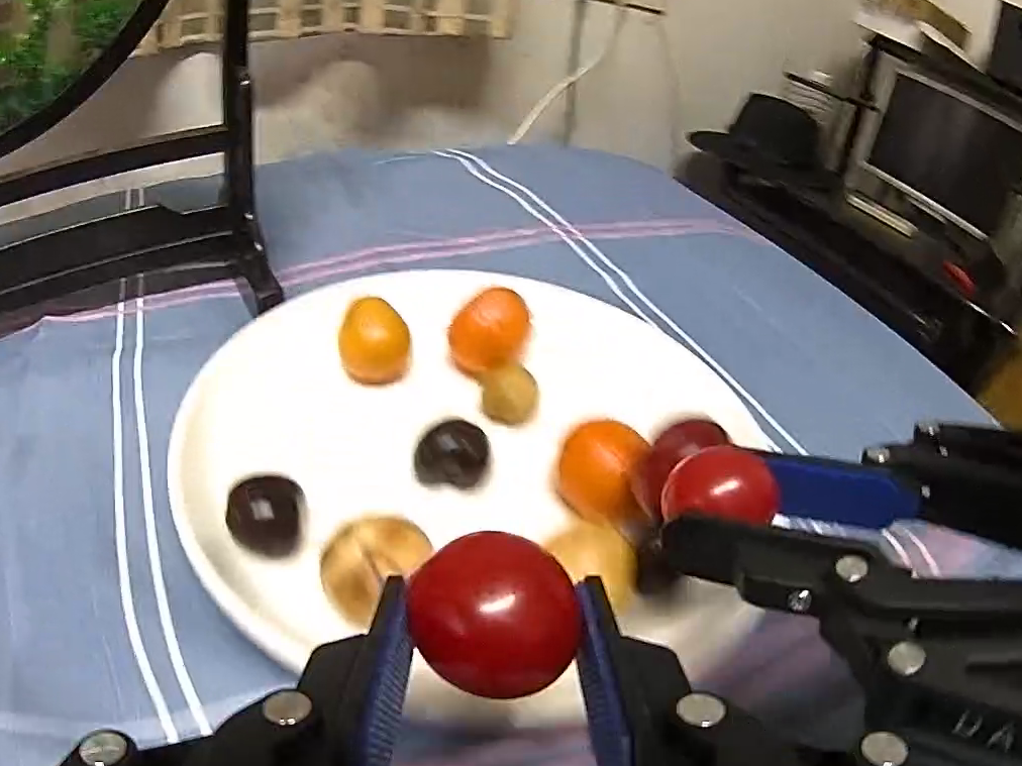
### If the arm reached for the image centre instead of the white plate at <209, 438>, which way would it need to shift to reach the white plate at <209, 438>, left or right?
Left

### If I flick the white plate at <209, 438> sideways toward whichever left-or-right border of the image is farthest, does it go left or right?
Right

